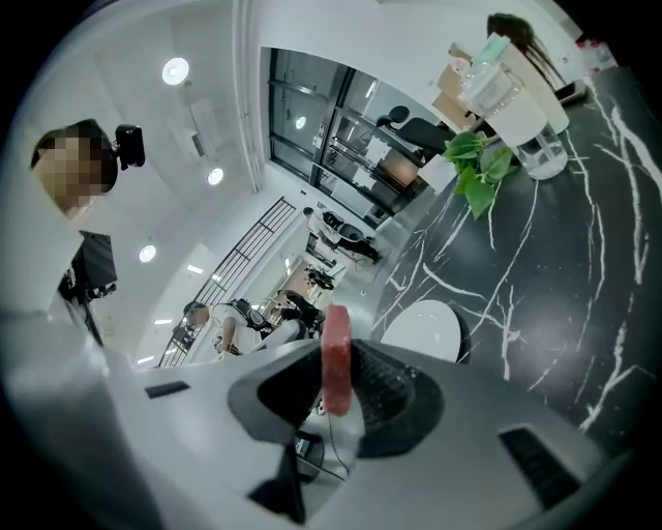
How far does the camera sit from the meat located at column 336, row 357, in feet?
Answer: 0.3 ft
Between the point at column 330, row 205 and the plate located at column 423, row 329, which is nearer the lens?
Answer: the plate located at column 423, row 329
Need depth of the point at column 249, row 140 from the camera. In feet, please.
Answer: 11.1 ft
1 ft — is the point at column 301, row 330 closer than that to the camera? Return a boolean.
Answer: true
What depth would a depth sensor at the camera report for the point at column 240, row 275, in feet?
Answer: 13.8 ft
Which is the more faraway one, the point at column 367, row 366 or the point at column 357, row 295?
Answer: the point at column 357, row 295
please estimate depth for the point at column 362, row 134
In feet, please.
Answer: 8.6 ft
